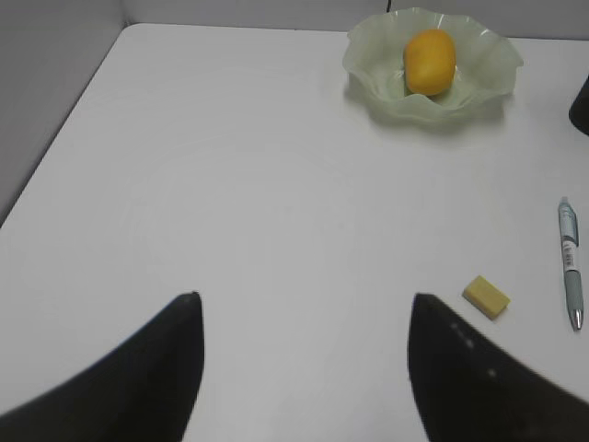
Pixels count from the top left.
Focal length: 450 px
Where is the eraser located at (x=481, y=292) left-right relative to the gripper fingers, and how far? right 15.4 cm
Distance the end effector must still advance to draw level with the eraser located at (x=481, y=292)? around 23.4 cm
